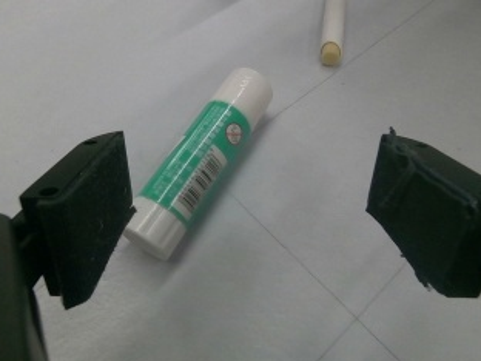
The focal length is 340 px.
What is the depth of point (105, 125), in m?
0.18
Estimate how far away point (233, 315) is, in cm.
13.0
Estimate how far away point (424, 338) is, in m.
0.12
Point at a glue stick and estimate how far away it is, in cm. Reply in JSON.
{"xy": [170, 199], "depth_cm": 13.0}
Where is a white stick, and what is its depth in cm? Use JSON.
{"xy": [335, 40], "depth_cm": 19.1}
